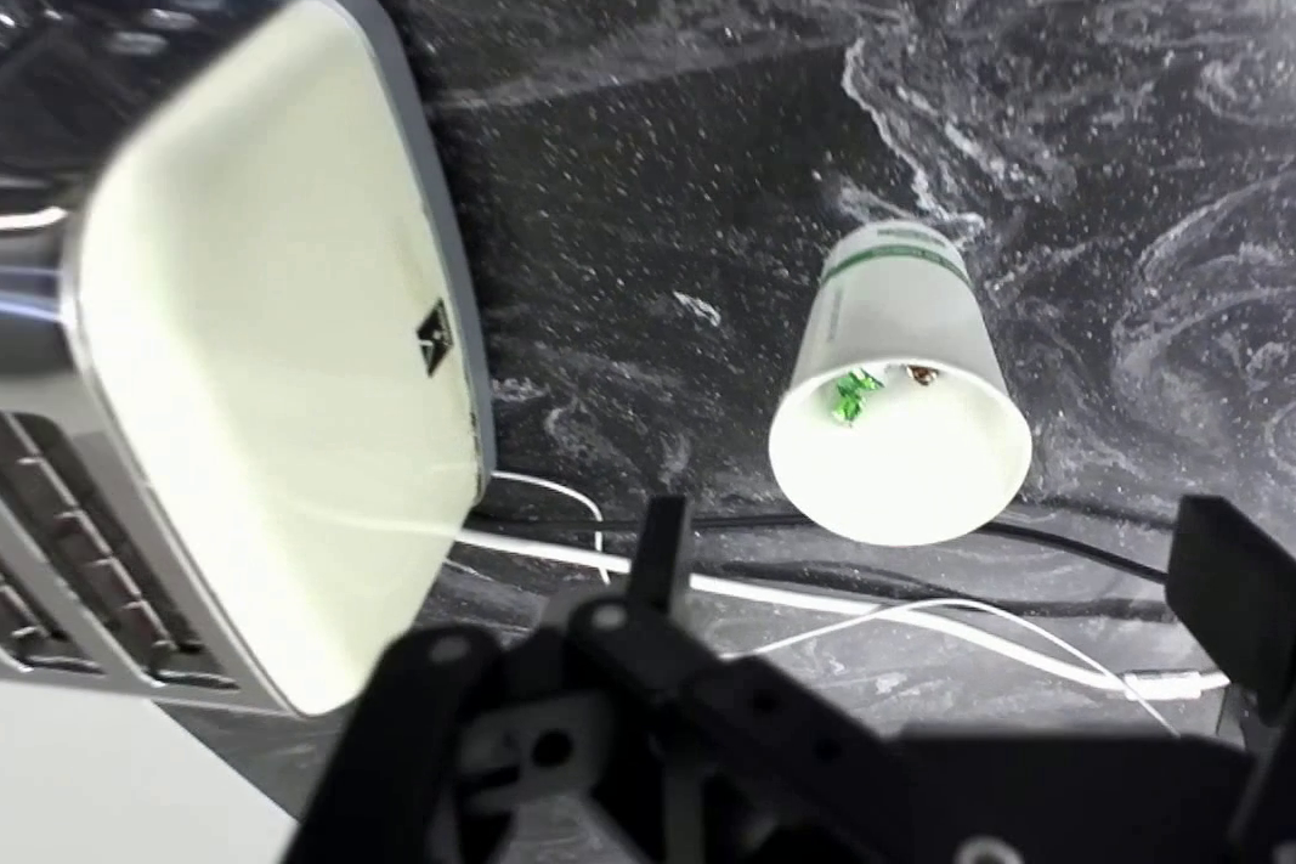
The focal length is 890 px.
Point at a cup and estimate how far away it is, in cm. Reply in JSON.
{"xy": [895, 314], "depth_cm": 30.3}
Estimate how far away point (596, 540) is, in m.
0.517
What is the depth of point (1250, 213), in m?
0.348
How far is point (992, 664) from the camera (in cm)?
57.3
